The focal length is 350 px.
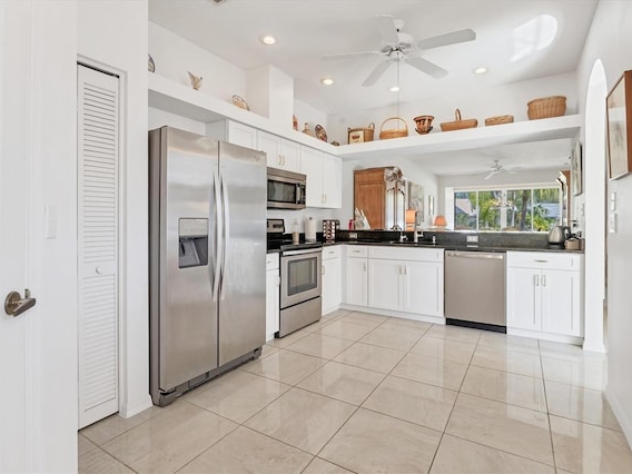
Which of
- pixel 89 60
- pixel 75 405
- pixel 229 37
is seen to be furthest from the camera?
pixel 229 37

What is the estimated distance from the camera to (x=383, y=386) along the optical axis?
2494mm

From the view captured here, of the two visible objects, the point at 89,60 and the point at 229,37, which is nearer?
the point at 89,60

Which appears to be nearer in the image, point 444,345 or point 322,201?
point 444,345

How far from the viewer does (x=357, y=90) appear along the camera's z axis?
14.4 ft

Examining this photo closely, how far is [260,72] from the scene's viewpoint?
3.82 metres

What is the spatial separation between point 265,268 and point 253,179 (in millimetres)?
764

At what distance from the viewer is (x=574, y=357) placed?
300 cm

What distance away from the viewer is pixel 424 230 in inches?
186

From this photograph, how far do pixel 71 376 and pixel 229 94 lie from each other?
3.17m

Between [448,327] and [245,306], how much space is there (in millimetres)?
2409

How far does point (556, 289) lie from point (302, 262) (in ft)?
8.52

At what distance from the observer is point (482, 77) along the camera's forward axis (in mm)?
3931

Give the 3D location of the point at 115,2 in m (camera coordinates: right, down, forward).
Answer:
(-1.16, -1.36, 2.05)

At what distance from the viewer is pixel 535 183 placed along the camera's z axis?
168 inches

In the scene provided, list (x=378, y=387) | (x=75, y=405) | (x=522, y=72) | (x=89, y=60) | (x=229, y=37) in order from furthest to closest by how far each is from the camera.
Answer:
(x=522, y=72) → (x=229, y=37) → (x=378, y=387) → (x=89, y=60) → (x=75, y=405)

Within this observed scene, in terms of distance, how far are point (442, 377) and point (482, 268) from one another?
1.61 metres

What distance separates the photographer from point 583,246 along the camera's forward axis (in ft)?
10.6

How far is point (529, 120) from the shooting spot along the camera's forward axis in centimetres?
362

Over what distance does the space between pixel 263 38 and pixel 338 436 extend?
329cm

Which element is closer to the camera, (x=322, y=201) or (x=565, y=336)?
(x=565, y=336)

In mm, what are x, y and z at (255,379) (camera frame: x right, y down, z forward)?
(-454, 1079, 2626)

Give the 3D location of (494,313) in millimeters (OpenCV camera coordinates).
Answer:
(1946, 829, 3709)
